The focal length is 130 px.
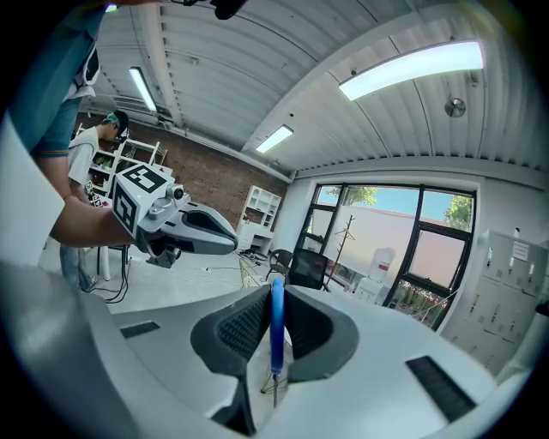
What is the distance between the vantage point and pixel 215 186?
3.897m

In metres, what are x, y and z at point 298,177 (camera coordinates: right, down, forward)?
(0.843, -1.570, 4.492)

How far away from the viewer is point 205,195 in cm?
380.6

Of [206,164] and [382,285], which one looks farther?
[206,164]

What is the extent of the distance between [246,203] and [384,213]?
3837 millimetres

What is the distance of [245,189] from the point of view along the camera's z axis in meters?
4.339

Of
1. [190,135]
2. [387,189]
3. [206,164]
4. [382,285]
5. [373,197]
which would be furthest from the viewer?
[206,164]

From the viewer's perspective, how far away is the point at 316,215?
4.002m

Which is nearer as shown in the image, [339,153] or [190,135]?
[339,153]

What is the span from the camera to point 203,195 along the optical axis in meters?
3.788

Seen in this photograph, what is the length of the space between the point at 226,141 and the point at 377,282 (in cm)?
530.7

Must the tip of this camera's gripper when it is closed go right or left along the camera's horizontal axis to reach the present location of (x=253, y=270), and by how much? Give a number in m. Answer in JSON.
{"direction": "left", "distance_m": 0.524}

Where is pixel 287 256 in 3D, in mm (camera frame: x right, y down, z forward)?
(268, 774, 2769)

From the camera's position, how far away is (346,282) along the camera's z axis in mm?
2637

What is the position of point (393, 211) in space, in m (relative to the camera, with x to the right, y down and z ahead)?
(2.428, -0.209, 2.130)

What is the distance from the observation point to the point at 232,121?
2603mm

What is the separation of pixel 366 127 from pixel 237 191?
387.6cm

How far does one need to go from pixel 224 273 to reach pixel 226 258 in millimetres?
746

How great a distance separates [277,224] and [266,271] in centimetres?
224.7

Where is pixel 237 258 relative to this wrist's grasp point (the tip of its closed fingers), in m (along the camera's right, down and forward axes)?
(-1.016, 0.938, 3.212)

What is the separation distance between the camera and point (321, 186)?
13.466 feet

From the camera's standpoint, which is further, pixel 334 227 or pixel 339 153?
pixel 334 227

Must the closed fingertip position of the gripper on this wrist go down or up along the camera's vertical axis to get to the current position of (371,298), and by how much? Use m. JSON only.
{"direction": "down", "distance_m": 1.108}

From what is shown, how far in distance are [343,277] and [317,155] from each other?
3107 mm

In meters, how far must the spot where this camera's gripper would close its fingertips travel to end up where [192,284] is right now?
2.270

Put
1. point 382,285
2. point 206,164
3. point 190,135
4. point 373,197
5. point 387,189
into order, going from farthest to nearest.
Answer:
point 206,164
point 190,135
point 373,197
point 387,189
point 382,285

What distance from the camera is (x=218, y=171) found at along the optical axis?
383.3 cm
